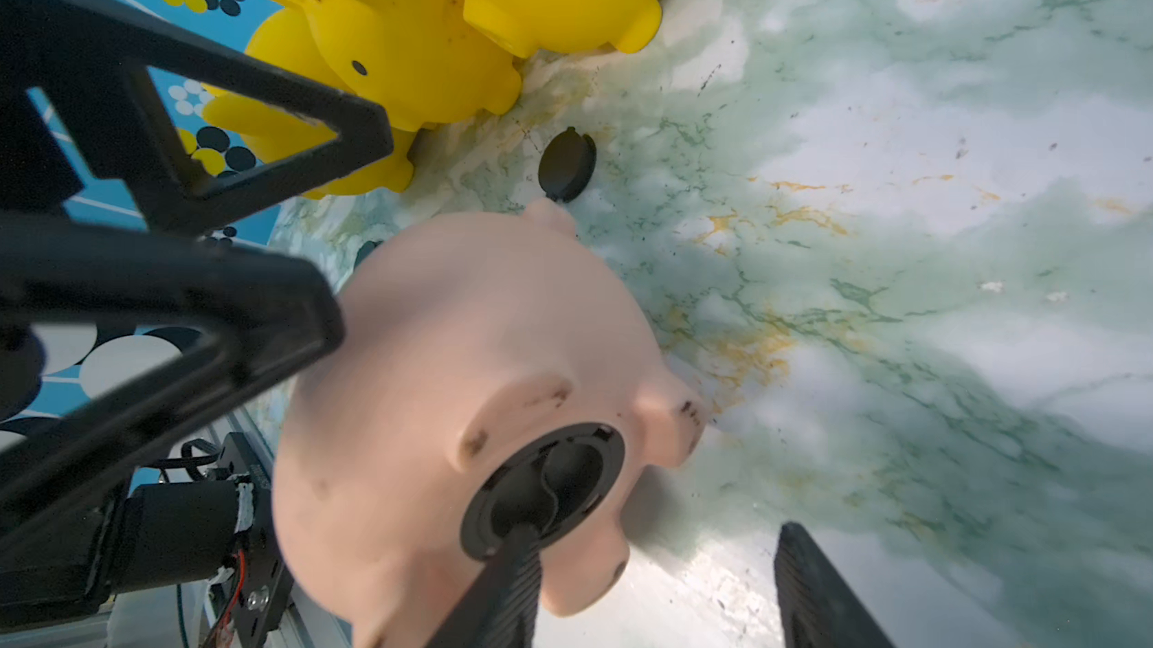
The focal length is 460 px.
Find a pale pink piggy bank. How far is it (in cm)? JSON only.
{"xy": [493, 406], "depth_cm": 8.9}
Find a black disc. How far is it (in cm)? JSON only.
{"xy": [566, 168], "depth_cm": 22.4}
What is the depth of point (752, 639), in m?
0.133
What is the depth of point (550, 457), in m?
0.104
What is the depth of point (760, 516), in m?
0.140
